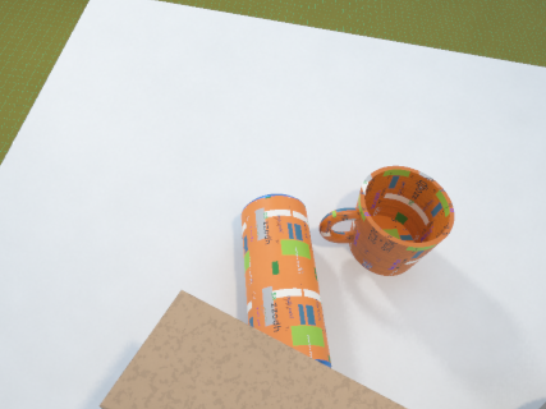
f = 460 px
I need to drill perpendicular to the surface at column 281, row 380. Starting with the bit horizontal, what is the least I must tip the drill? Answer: Approximately 90°.
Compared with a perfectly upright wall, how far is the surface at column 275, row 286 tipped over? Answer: Approximately 70°.
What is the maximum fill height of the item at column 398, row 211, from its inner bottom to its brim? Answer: Approximately 6 centimetres.
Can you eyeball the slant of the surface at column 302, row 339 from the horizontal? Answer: Approximately 10°.
